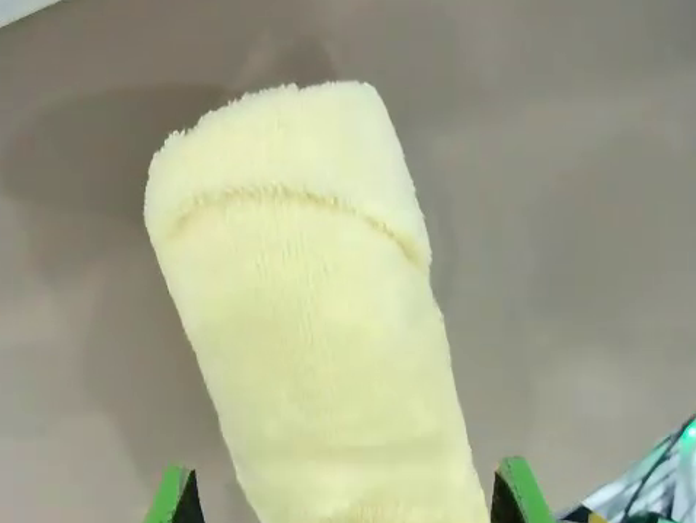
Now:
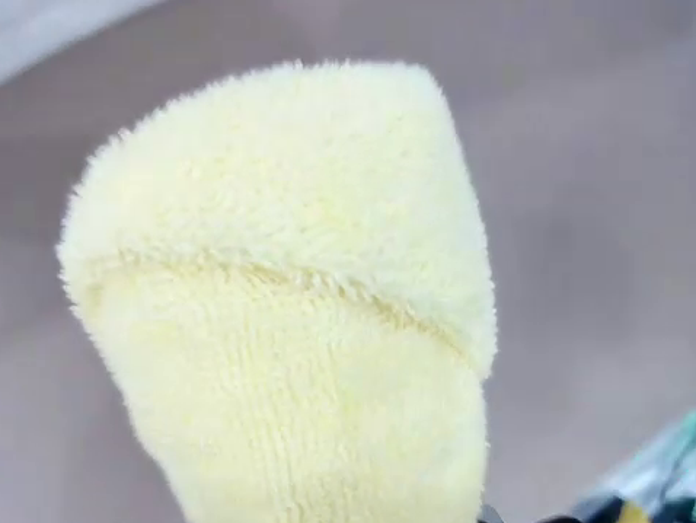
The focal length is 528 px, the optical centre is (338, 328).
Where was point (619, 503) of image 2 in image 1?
[586, 511]
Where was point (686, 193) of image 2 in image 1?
out of view
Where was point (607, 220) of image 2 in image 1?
[626, 238]
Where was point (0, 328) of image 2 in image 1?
out of view
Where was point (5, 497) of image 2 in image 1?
out of view
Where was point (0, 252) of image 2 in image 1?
out of view
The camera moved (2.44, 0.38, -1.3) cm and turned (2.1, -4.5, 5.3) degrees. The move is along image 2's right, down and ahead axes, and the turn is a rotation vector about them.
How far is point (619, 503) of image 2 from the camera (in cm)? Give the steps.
Same point in image 1: (586, 511)
Lens distortion: too large to triangulate
Depth ~ 46.9 cm
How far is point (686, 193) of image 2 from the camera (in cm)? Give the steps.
Same point in image 1: out of view, so can't triangulate
Depth ~ 26.6 cm
